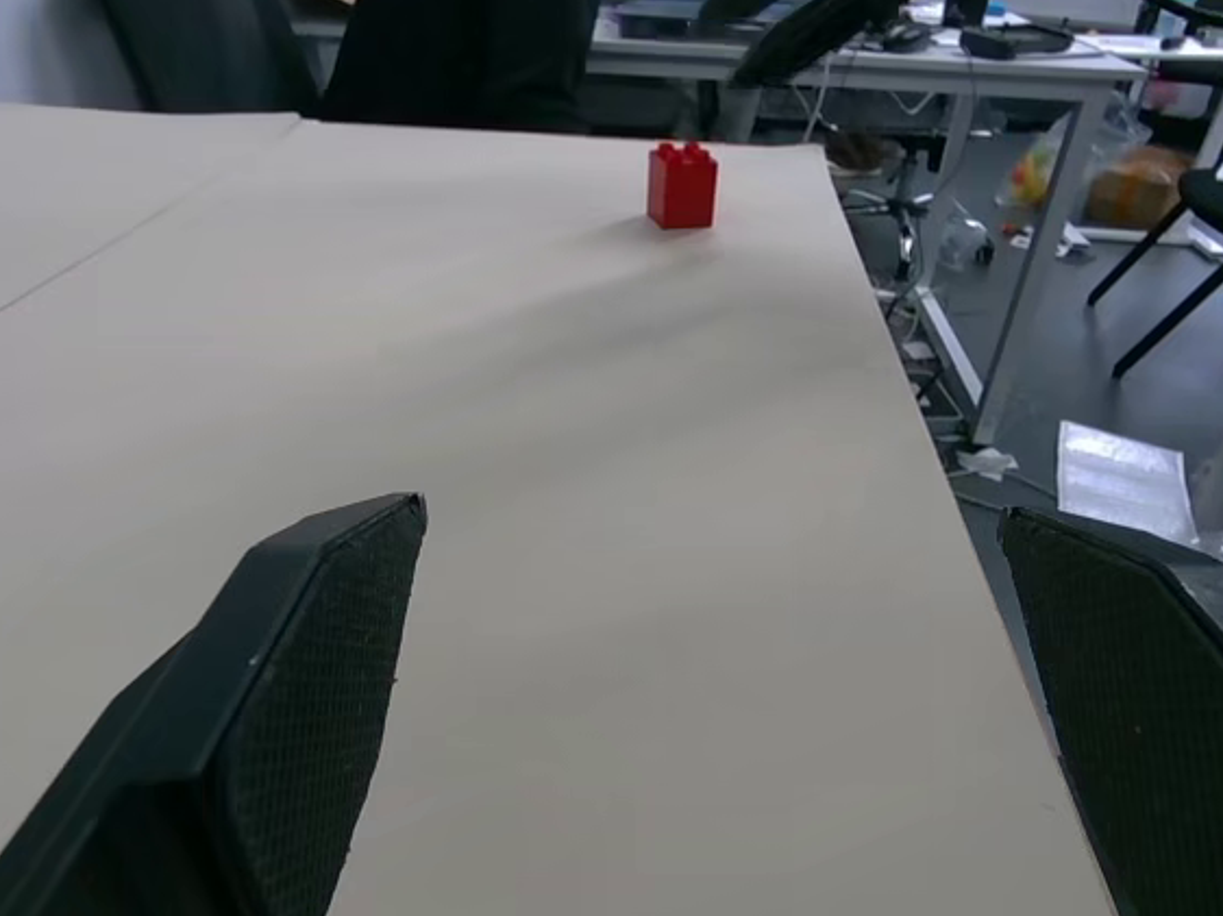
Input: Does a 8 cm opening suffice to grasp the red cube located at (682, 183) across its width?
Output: yes
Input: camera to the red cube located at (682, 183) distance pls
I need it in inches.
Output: It's 19.9 in away.
